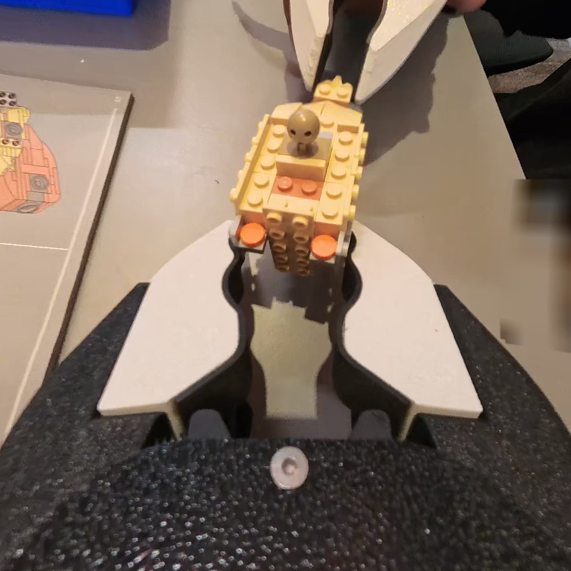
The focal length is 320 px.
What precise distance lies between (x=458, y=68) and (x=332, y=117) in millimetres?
172

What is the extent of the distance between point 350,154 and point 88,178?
0.131 m

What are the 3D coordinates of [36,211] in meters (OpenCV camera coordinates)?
(-0.116, -0.037, 0.149)

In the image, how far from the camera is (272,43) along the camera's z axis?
194 millimetres

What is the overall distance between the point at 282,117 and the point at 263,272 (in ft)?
0.242

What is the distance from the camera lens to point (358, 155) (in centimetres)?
10.2

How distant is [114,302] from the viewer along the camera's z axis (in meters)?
0.147

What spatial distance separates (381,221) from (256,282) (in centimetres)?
7.7

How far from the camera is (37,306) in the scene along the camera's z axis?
140mm

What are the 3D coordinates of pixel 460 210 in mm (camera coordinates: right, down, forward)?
(103, -46, 179)

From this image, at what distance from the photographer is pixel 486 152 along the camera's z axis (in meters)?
0.192

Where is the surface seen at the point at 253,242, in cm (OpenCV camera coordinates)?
(-1.0, -1.5, 10.0)

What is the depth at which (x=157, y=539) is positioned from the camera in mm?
47

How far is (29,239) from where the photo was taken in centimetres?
14.6

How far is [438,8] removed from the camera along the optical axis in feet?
0.373

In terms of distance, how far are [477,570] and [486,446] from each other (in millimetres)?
20

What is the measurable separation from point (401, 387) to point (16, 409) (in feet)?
0.470

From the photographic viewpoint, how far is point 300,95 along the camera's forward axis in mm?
186
